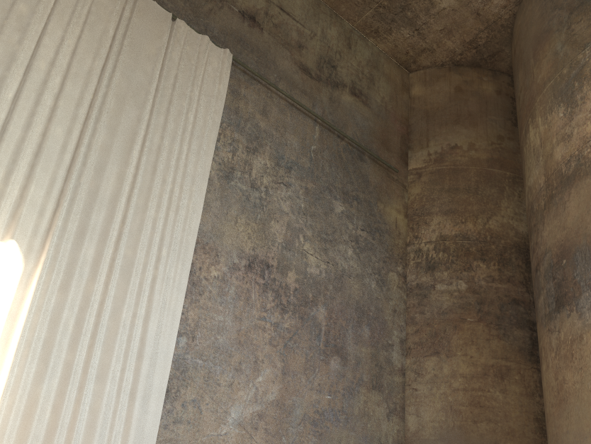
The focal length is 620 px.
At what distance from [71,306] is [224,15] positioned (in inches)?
222

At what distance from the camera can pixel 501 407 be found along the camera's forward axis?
28.9ft

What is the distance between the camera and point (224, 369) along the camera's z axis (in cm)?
734

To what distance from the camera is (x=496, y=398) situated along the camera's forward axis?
8.88m

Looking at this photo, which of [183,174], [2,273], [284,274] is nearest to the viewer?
[2,273]

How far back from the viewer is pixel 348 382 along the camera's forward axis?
8.54m

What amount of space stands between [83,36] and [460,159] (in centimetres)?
671

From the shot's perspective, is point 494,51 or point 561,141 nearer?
point 561,141

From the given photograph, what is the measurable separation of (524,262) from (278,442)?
17.8 feet

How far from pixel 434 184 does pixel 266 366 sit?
17.1 feet

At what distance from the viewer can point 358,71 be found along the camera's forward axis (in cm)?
1196

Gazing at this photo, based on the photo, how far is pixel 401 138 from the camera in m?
12.0

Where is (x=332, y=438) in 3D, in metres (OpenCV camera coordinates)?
(0.49, 2.85, 7.94)

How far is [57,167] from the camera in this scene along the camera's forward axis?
22.8ft

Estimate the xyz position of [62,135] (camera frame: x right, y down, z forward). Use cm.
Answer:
(-258, -93, 715)

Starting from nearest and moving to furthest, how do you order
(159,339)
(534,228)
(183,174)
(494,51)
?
(159,339) → (183,174) → (534,228) → (494,51)

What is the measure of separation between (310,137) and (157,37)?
2.78m

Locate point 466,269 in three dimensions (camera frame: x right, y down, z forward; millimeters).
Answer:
(2814, 773, 10200)

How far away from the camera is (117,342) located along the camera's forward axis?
6.44 meters

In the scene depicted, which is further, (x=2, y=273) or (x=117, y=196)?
(x=117, y=196)

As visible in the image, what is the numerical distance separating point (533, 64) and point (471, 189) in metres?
2.18

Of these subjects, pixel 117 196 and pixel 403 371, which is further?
pixel 403 371

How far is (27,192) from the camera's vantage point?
6.54 meters
